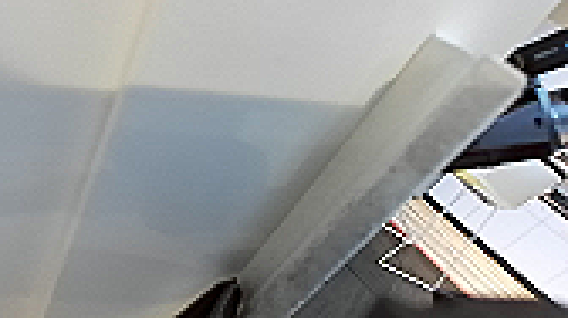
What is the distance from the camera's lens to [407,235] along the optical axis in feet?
8.57

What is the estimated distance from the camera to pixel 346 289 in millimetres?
1733

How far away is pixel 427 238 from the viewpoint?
2759mm

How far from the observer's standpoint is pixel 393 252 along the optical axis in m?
2.31

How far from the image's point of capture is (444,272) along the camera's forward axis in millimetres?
2481

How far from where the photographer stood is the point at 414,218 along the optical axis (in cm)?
292.4

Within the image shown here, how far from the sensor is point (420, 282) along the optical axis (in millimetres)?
2192
